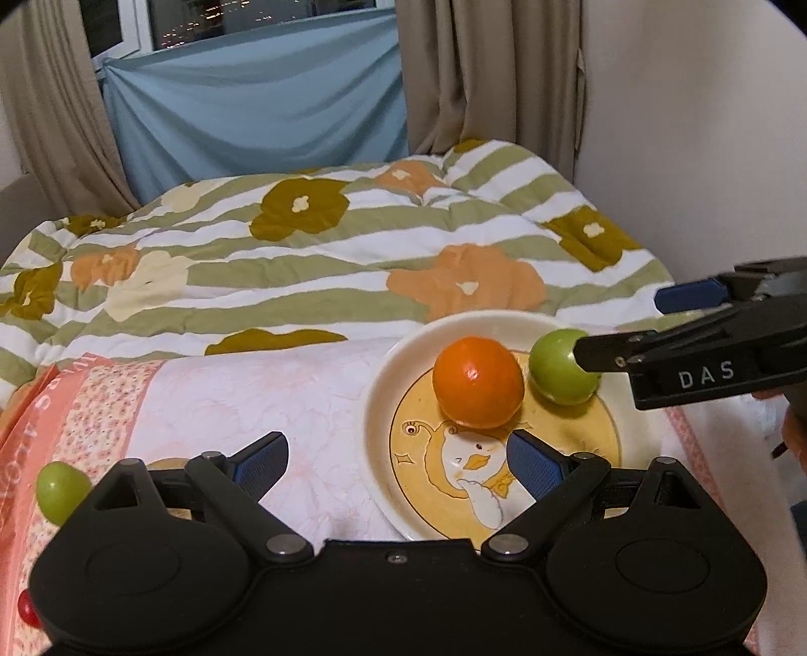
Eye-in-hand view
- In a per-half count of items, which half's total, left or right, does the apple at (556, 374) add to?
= right
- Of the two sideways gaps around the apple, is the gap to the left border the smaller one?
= no
